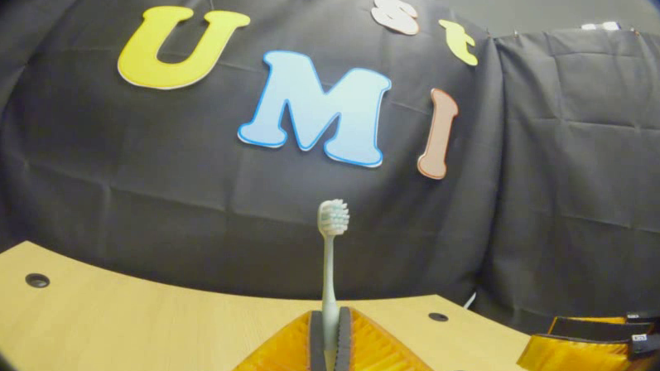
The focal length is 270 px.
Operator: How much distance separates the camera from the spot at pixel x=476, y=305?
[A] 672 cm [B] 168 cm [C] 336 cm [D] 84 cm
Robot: D
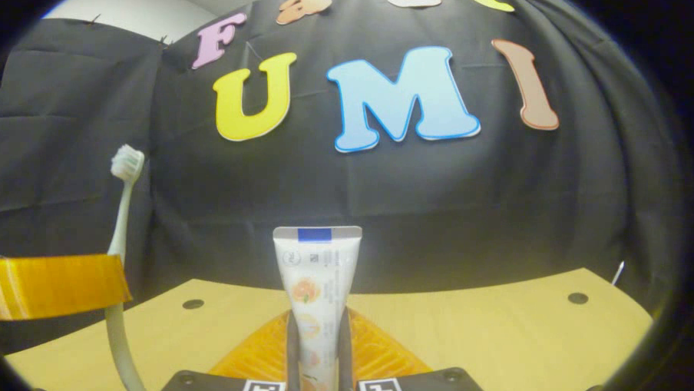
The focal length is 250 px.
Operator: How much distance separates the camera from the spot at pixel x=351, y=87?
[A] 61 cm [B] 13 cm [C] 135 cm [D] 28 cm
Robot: A
